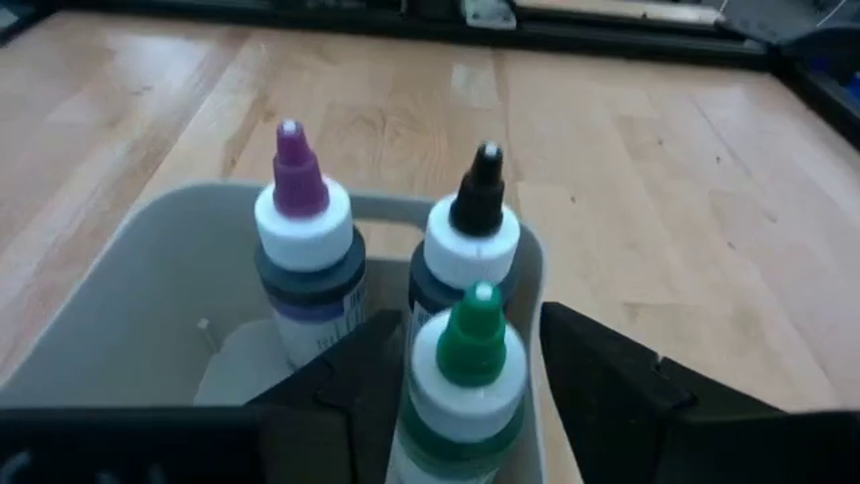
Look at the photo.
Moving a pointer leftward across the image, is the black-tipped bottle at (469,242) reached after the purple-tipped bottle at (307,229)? no
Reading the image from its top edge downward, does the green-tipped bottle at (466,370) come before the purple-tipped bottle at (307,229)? no
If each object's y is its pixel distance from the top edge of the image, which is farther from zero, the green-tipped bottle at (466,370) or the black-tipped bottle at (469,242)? the green-tipped bottle
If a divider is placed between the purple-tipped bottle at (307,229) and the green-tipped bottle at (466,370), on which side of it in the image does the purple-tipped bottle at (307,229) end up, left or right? left
